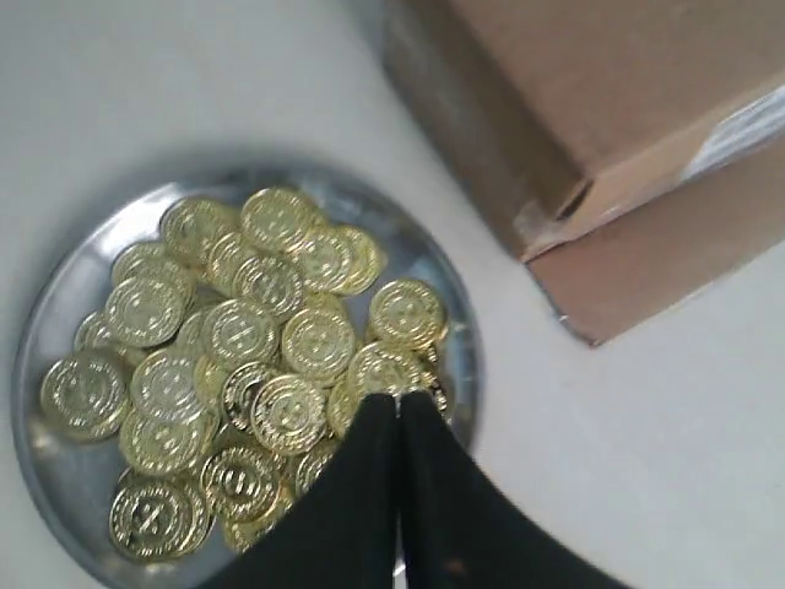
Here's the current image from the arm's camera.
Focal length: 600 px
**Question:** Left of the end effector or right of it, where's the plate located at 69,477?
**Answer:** From what I can see, left.

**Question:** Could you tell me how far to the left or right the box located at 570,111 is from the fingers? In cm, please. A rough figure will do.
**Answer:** About 6 cm to the right, I think.

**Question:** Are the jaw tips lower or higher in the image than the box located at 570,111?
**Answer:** In the image, the jaw tips appear lower than the box located at 570,111.

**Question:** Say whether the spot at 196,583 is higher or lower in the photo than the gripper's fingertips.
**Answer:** The spot at 196,583 is lower in the photo.

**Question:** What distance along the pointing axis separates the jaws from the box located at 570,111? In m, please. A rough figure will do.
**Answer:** Around 0.11 m forward.

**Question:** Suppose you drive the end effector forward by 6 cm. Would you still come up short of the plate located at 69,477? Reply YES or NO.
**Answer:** YES

